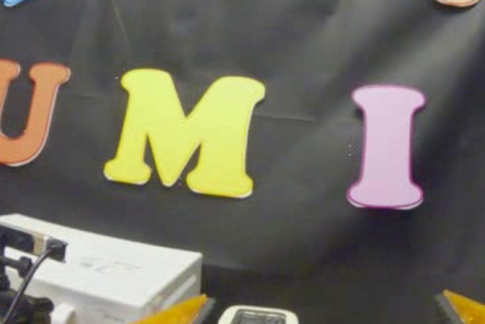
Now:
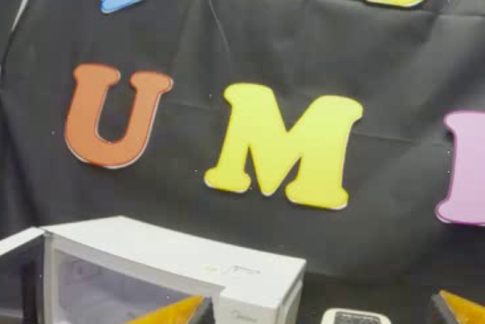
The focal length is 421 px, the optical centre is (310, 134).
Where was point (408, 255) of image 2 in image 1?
[322, 244]
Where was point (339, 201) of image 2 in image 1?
[244, 188]
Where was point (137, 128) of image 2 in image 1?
[36, 122]
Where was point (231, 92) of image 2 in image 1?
[128, 79]
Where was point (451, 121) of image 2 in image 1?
[360, 97]
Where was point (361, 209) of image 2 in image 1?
[267, 196]
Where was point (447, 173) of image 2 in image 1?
[358, 153]
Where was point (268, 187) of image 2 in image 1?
[168, 177]
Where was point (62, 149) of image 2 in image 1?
out of view
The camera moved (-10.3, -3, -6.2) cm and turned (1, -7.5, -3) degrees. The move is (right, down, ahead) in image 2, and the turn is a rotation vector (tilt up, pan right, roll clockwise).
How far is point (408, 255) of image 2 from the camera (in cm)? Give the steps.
Same point in image 1: (322, 244)
Lens distortion: too large to triangulate
Estimated depth: about 94.0 cm
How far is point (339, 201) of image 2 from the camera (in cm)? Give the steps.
Same point in image 1: (244, 188)
Lens distortion: too large to triangulate
Estimated depth: about 98.6 cm
